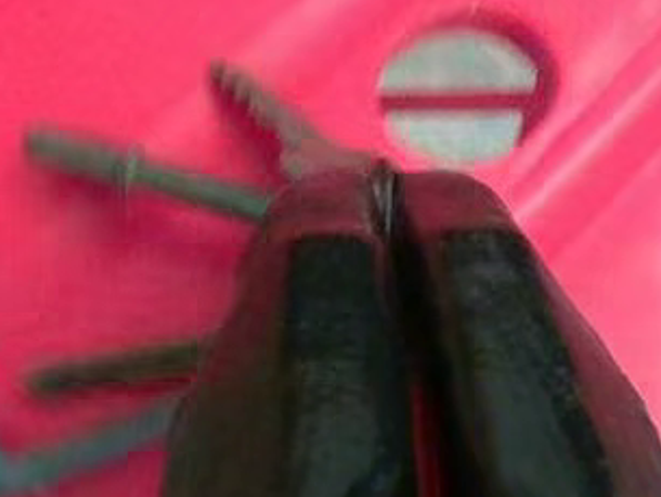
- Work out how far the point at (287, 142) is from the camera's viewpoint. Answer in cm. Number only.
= 11.8
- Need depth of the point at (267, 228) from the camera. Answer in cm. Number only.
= 7.3
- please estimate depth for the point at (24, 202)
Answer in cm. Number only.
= 11.5
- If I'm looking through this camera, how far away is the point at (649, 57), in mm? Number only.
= 132
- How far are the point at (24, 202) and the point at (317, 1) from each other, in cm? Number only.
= 5.1
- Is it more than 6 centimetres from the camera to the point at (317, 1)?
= yes
